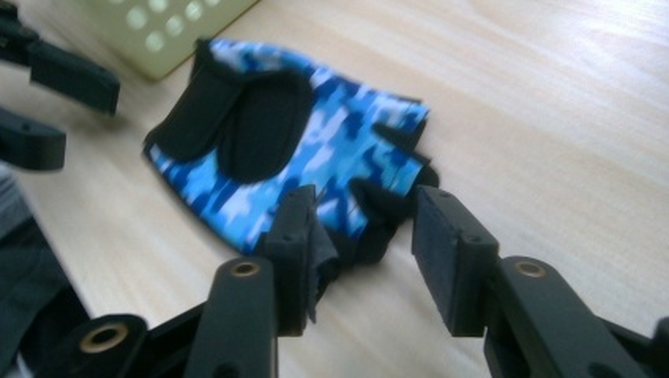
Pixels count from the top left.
The depth of the point at x=363, y=293 is 13.3 cm.
The z-distance from the camera to the point at x=226, y=19 is 22.3 cm.
From where the picture was taken, the point at x=276, y=114 is about 15.8 cm away.
The point at x=549, y=90 has a depth from the camera of 15.8 cm.
Of the point at x=303, y=29 and the point at x=521, y=27, the one farther from the camera is the point at x=303, y=29.
The point at x=418, y=44 has a depth from the camera of 18.7 cm.
The estimated distance from the point at x=363, y=293 to the point at x=303, y=29 is 16.4 cm.
